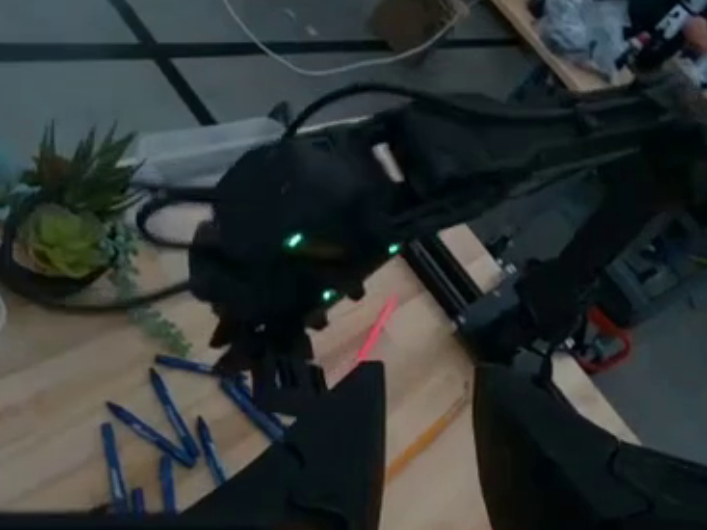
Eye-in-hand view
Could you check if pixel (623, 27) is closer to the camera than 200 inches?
yes
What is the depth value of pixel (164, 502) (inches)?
19.1 inches
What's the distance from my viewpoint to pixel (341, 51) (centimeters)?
305.4 centimeters
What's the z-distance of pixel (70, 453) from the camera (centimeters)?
47.0 centimeters
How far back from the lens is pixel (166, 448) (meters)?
0.510 meters
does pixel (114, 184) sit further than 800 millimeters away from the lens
no
